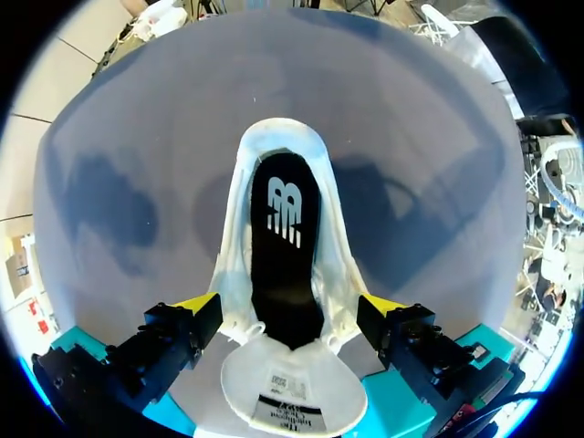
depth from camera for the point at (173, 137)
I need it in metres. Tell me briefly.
The distance between the lens and the point at (173, 137) is 0.190 m.
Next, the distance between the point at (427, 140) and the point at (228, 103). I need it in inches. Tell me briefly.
The Euclidean distance from the point at (427, 140) to the point at (228, 103) measures 10.4 in.
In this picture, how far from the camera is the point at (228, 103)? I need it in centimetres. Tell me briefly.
The point at (228, 103) sits 18.9 cm from the camera.
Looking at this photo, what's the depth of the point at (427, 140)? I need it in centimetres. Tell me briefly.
In this image, the depth of the point at (427, 140) is roughly 20.0 cm.
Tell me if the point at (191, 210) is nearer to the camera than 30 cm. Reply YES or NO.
YES
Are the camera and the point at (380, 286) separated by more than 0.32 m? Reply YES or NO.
NO
